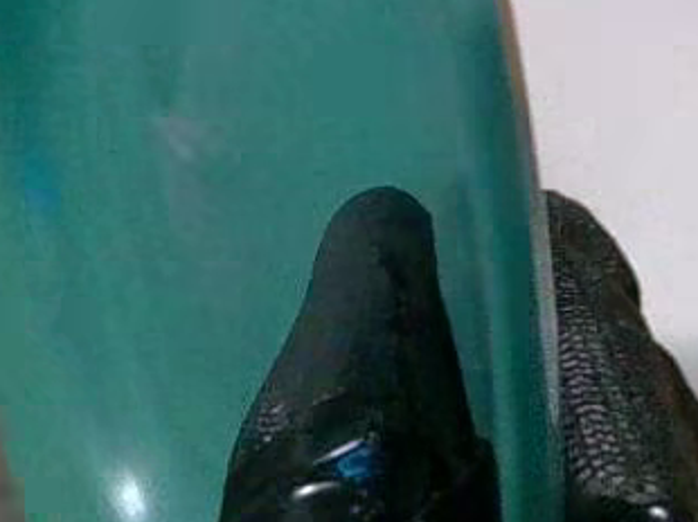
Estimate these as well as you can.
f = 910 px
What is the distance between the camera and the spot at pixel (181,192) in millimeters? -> 164
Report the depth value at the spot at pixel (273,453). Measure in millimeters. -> 66
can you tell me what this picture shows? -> a close-up of a glossy teal-green object with a black gripper finger in front of it and another dark, textured finger at its right edge, against a pale background.
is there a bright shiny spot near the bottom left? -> yes, there is
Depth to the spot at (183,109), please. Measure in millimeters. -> 153
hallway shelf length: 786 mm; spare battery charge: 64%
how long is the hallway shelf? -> the hallway shelf is 786 mm long.
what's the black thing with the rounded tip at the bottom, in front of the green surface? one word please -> gripper
